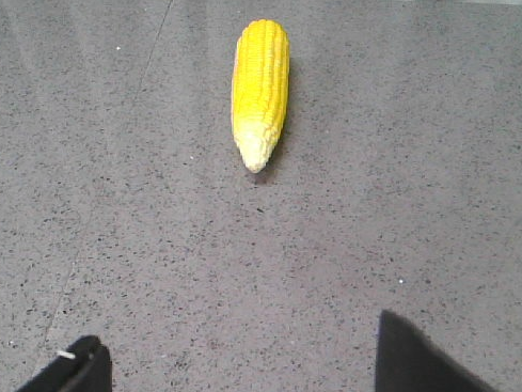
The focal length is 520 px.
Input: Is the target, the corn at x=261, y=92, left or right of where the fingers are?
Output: right
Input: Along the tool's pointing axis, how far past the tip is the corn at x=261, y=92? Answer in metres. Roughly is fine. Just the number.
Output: 0.33
